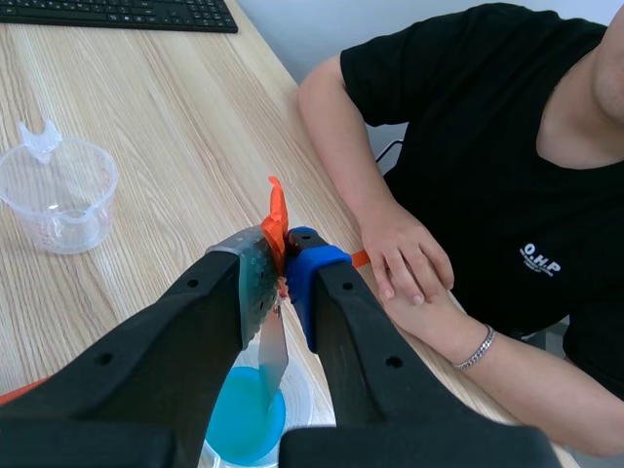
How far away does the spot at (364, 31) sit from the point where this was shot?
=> 0.796 metres.
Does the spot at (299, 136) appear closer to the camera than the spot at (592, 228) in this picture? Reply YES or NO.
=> NO.
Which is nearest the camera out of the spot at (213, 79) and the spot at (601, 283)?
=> The spot at (601, 283).
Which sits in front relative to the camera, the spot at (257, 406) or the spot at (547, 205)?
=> The spot at (257, 406).
